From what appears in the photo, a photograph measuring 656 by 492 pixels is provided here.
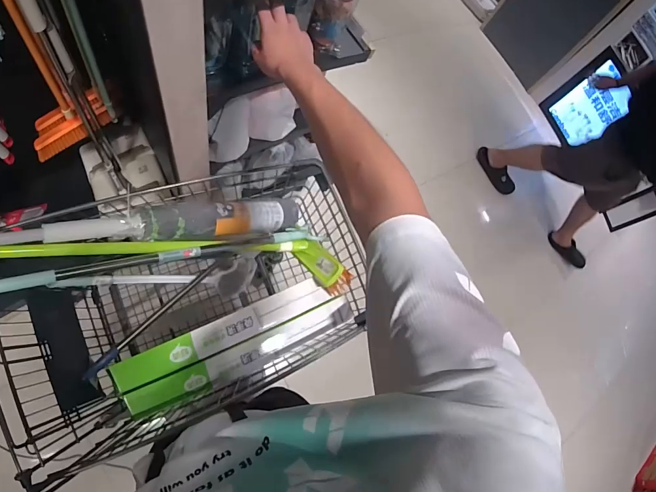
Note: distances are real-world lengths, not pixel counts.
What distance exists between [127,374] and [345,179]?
0.643 meters

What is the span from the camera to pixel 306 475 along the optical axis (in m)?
0.291

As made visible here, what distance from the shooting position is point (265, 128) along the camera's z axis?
993 mm

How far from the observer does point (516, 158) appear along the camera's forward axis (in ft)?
5.974

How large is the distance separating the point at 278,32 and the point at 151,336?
0.811 m

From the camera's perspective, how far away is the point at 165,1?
39.2cm

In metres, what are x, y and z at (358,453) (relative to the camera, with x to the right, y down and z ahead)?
(0.030, 0.153, 0.275)

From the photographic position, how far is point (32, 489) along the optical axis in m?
0.434

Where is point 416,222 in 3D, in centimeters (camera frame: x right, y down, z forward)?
(7.7, -2.0, 34.3)

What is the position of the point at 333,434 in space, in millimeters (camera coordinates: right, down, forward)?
(11, 150, 301)

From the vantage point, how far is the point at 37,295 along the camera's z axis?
65.8 cm

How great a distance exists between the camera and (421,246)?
1.064 feet

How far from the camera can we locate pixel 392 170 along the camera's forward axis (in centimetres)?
38.6

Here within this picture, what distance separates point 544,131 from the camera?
2.184 meters
